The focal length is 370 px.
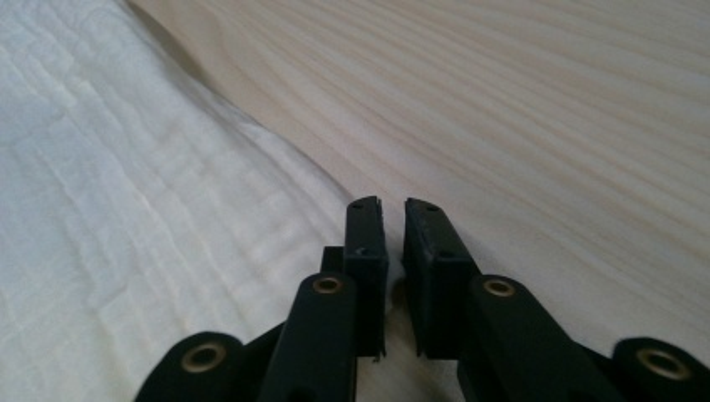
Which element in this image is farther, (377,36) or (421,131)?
(377,36)

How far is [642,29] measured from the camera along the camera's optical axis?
0.149 meters

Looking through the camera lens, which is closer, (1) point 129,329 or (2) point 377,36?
(1) point 129,329

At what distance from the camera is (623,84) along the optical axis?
0.450ft

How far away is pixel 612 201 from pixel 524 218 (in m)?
0.029

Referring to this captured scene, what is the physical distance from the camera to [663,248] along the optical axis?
109 millimetres

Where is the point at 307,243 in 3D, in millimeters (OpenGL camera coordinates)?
(-13, -12, -98)

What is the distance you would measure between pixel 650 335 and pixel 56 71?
0.822ft

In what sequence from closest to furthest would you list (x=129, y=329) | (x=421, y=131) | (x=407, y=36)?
(x=129, y=329) < (x=421, y=131) < (x=407, y=36)

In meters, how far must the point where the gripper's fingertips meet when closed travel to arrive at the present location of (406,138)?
0.039

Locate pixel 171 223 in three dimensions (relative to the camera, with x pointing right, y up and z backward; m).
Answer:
(-0.054, -0.007, -0.107)

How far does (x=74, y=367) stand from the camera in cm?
9.0

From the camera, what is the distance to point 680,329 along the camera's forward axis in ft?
0.324

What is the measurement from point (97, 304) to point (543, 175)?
140 millimetres

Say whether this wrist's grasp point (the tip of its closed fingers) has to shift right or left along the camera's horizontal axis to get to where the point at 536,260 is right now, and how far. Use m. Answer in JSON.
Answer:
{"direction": "right", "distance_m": 0.047}

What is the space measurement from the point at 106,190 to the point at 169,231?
36 mm

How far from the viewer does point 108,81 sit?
0.159 metres

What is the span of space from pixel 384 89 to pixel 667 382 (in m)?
0.124

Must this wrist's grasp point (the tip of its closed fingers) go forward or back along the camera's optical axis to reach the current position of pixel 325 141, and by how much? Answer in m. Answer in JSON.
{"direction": "forward", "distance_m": 0.026}

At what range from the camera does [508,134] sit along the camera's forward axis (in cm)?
13.2

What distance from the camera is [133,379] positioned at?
0.087 meters

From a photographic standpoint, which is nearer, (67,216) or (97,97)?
(67,216)

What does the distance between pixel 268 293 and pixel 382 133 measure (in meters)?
0.074

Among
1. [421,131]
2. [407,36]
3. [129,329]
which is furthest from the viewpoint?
[407,36]

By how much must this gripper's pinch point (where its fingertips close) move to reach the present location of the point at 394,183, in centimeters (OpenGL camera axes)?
(0.5, 1.3, -1.5)

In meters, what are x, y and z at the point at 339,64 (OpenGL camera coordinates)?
(-0.007, 0.059, -0.156)

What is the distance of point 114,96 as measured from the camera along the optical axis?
151mm
